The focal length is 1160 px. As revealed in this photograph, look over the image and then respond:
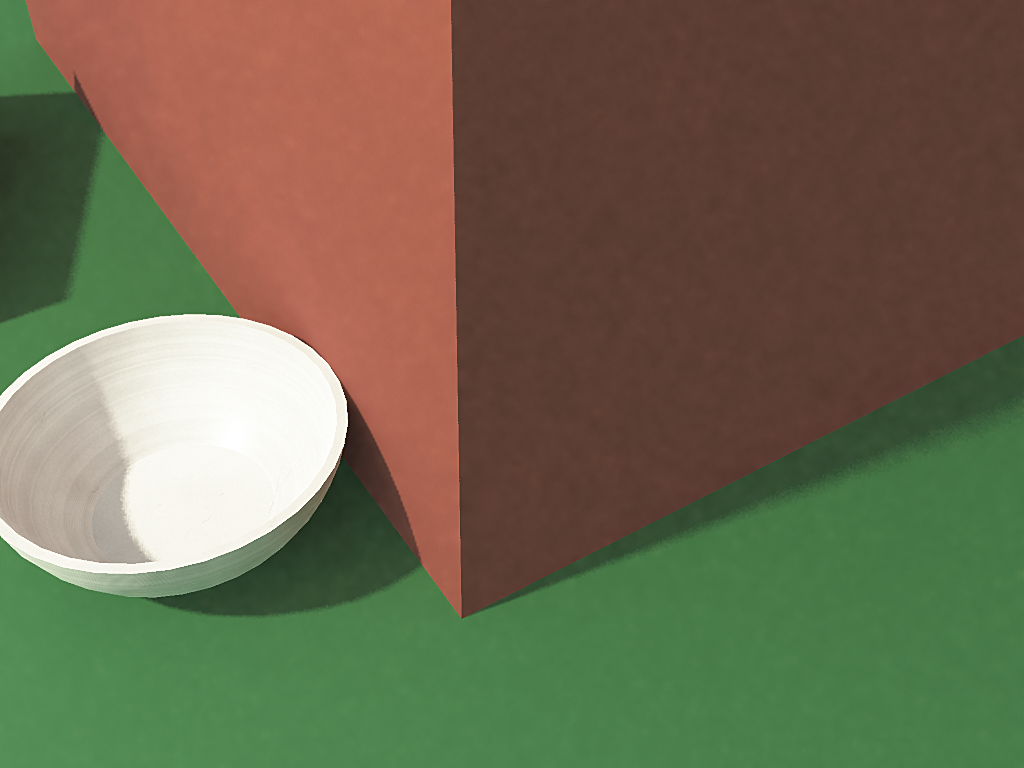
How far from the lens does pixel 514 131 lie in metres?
0.219

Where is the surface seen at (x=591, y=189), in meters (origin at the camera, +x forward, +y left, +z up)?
(0.240, -0.017, 0.040)

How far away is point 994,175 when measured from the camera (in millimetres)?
328

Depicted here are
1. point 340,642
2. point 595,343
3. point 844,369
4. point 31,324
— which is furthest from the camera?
point 31,324

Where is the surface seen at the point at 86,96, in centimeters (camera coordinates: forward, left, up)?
(49.9, 18.4, 12.4)

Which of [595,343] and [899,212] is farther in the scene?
[899,212]

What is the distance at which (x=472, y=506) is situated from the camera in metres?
0.282

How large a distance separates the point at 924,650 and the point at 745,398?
8.1cm

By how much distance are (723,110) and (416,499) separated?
128 mm

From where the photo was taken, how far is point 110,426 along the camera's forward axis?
0.343m

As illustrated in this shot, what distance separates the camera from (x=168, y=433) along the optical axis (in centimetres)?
35.0

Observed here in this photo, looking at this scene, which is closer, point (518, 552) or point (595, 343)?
point (595, 343)

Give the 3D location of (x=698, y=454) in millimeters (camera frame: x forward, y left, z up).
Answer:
(328, -53, -20)

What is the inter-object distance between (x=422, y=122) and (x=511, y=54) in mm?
23

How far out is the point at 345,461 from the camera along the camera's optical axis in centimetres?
35.2

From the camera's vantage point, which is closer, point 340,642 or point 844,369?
point 340,642

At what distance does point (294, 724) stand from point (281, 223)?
0.134 m

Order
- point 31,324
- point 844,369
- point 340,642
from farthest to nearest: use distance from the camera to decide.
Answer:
point 31,324
point 844,369
point 340,642

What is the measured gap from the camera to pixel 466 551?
0.292m

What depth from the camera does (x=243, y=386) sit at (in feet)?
1.147

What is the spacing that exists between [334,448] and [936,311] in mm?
189

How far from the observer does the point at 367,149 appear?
9.80 inches
